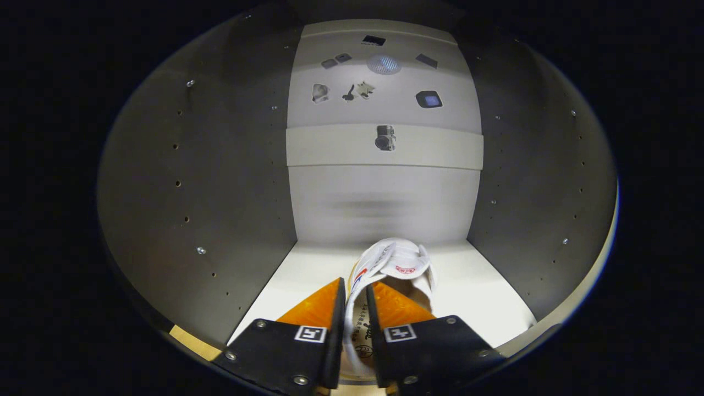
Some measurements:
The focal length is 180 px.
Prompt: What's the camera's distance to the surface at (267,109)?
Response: Approximately 0.190 m

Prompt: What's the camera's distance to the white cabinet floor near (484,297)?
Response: Approximately 0.156 m

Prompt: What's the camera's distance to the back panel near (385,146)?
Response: Approximately 0.264 m

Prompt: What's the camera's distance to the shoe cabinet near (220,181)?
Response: Approximately 0.131 m

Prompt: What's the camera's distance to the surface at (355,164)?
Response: Approximately 0.276 m

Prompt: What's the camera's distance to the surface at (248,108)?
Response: Approximately 0.152 m

